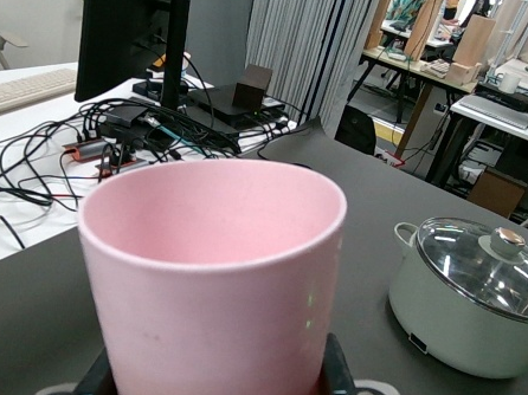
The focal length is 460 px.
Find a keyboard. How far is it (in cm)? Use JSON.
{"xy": [482, 105], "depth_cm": 220.5}
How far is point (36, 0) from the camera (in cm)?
226.5
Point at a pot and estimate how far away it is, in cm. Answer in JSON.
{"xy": [477, 298], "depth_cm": 61.5}
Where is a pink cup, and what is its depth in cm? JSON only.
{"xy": [211, 256], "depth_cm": 15.1}
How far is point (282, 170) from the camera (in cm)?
14.4
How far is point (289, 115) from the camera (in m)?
1.38
